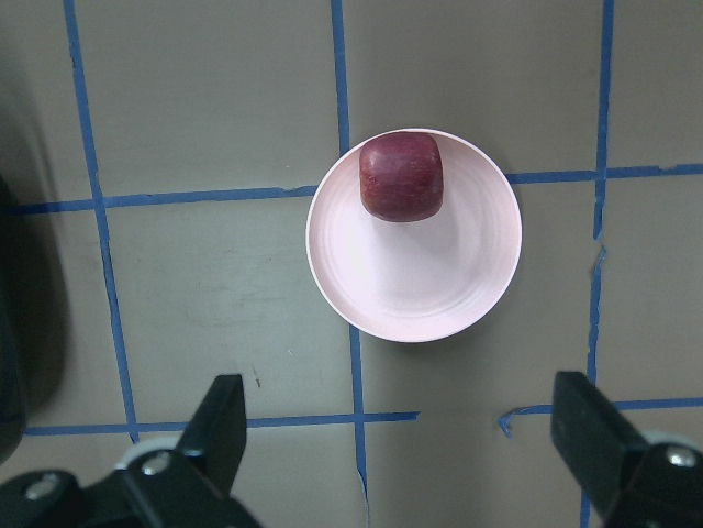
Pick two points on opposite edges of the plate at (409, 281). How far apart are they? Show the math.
True size ~ 19.7 cm
Edges: (311, 270), (516, 202)
Apparent size = sqrt((516 - 311)**2 + (270 - 202)**2) = 216 px
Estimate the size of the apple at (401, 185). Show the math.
True size ~ 7.3 cm
Edges: (401, 131), (401, 221)
Apparent size = 221 - 131 = 90 px
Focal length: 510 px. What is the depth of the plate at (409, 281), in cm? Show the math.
Distance = focal length * true size / apparent size = 510 * 19.7 / 216 = 46.5 cm
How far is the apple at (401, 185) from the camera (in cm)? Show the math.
Distance = focal length * true size / apparent size = 510 * 7.3 / 90 = 41.4 cm
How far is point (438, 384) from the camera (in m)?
0.527
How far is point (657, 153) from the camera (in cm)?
47.8
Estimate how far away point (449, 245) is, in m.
0.492
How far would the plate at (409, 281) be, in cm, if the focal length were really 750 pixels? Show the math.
Distance = focal length * true size / apparent size = 750 * 19.7 / 216 = 68.4 cm
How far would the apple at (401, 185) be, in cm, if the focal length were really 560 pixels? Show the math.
Distance = focal length * true size / apparent size = 560 * 7.3 / 90 = 45.4 cm
